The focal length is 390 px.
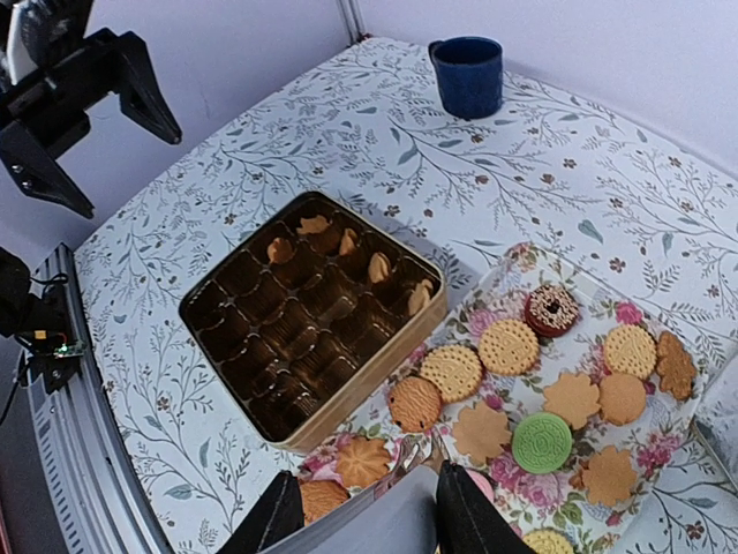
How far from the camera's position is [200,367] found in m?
0.359

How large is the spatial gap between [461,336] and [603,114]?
36.8cm

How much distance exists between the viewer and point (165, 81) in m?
0.561

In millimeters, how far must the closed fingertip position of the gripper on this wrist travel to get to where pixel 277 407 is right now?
213

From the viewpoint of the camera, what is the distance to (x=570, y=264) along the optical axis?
311mm

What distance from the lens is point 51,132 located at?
0.193m

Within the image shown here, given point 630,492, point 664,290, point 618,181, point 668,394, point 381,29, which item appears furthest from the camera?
point 381,29

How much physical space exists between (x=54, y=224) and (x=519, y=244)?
29.10 inches

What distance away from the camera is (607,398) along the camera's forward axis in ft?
0.795

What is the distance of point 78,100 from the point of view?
19.8 centimetres

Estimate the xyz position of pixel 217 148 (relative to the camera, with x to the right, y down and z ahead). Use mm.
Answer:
(-244, -202, 575)

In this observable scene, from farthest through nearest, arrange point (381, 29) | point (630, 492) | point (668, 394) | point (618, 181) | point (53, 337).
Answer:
point (381, 29)
point (53, 337)
point (618, 181)
point (668, 394)
point (630, 492)

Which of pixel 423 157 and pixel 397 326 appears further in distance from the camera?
pixel 423 157

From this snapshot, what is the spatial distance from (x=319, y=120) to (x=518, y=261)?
0.361 metres

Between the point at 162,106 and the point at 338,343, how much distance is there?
0.713ft

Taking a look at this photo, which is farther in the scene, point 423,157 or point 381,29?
point 381,29

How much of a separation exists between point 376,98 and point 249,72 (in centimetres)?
29.4

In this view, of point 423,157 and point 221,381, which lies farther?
point 423,157

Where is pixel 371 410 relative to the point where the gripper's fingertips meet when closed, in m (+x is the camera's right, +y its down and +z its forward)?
(0.000, 0.053, 0.199)

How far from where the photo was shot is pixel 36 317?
388mm

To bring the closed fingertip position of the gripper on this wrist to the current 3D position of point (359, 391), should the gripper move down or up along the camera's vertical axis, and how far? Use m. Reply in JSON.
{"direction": "down", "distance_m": 0.032}

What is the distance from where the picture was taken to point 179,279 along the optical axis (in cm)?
43.2

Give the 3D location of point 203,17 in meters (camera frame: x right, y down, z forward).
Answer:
(-0.287, -0.441, 0.535)

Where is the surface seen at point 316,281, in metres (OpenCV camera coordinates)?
(-0.045, 0.005, 0.333)

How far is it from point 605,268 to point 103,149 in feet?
2.414

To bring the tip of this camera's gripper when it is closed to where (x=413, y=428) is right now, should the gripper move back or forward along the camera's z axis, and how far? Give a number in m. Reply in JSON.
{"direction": "forward", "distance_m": 0.181}

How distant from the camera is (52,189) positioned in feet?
0.608
